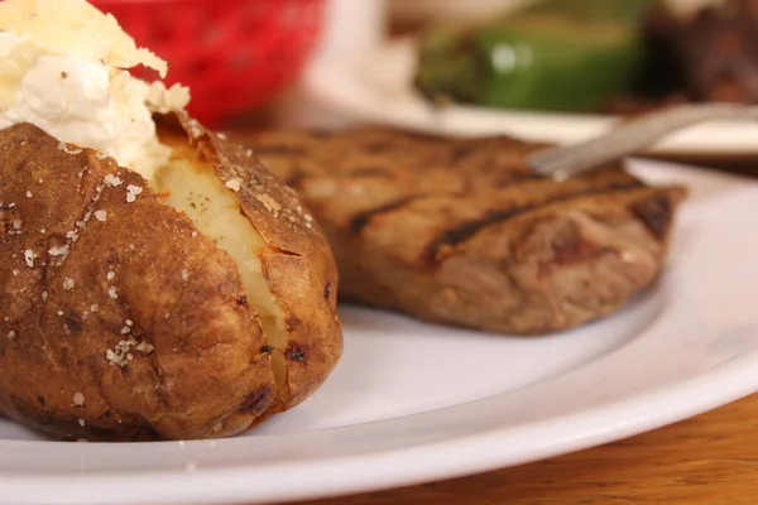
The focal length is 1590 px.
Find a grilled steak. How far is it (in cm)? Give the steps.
Pixel: (473, 227)
Endpoints: (257, 152), (658, 265)
Apparent span = √((658 − 257)² + (265 − 152)²) = 417 px
Real span ≈ 11.5 cm
Distance = focal length × real span ÷ apparent span = 1590 × 11.5 ÷ 417 = 43.8 cm
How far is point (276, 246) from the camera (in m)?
0.360
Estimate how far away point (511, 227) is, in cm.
43.0
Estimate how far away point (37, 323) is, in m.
0.350
